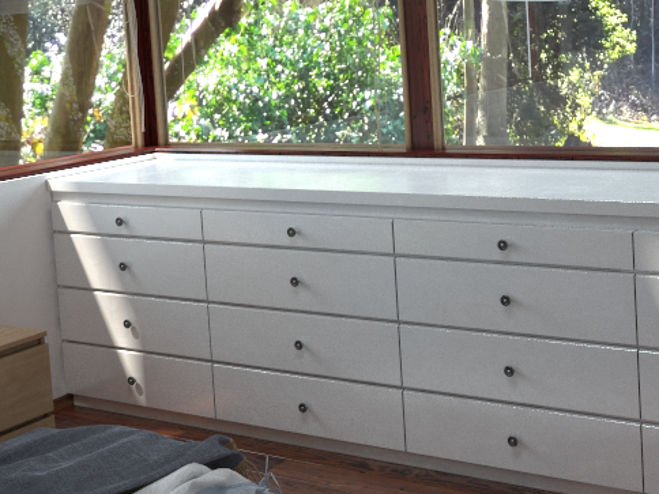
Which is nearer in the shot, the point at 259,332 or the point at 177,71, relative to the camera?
the point at 259,332

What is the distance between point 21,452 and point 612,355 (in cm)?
158

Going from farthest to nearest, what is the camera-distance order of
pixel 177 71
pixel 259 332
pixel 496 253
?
pixel 177 71, pixel 259 332, pixel 496 253

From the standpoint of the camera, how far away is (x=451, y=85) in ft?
14.0

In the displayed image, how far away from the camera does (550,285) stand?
11.2 feet

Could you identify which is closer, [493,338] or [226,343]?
[493,338]

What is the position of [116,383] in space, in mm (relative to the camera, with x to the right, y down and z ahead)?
(-783, 493, 4527)

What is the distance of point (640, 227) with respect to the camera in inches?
128

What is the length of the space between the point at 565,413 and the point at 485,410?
0.26 metres

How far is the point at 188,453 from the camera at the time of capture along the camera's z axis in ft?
9.46

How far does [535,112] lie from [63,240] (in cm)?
183

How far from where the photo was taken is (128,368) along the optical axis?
4.48m

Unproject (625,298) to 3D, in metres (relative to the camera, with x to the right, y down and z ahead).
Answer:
(0.82, 0.14, 3.29)

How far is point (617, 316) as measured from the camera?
10.9 feet

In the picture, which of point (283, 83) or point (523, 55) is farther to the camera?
point (283, 83)

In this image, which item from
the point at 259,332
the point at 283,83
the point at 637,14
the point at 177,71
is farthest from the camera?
the point at 177,71

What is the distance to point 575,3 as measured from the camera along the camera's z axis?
394 centimetres

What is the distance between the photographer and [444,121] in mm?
4330

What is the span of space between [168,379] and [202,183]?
728 mm

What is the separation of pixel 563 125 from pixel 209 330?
1418mm

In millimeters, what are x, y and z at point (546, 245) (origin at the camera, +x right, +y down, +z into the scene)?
(622, -5, 3395)

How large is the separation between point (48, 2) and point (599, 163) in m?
2.26

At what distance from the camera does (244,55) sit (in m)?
4.81
